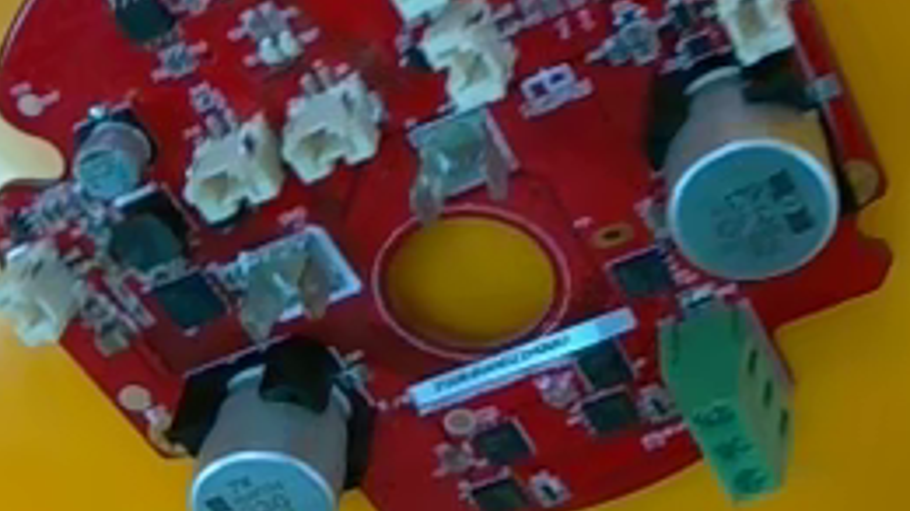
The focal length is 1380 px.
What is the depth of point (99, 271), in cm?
14.7
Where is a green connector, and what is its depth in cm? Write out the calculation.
Location: (722, 376)
Edge pixels: (692, 312), (780, 488)
Size in the image = √((780 - 692)² + (488 - 312)²) = 197 px
Physical size ≈ 2.1 cm
Distance from the camera = focal length × physical size / size in the image = 1380 × 2.1 / 197 = 14.7 cm
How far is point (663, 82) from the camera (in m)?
0.136
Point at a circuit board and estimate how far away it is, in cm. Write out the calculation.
Location: (246, 96)
Edge pixels: (6, 187), (869, 142)
Size in the image = √((869 - 6)² + (187 - 142)²) = 864 px
Physical size ≈ 9.1 cm
Distance from the camera = focal length × physical size / size in the image = 1380 × 9.1 / 864 = 14.5 cm
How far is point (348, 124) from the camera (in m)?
0.131
